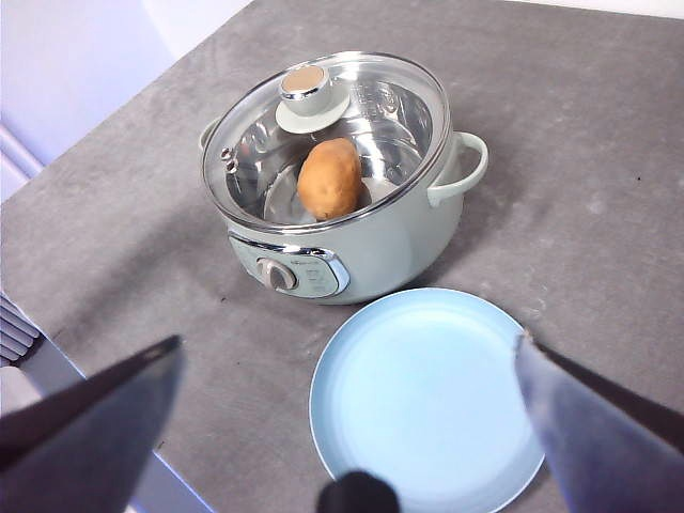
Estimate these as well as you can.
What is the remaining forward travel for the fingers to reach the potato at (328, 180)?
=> 13.7 inches
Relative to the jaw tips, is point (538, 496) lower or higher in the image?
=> lower
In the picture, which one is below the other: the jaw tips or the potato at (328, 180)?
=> the jaw tips
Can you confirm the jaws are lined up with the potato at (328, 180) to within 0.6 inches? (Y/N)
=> N
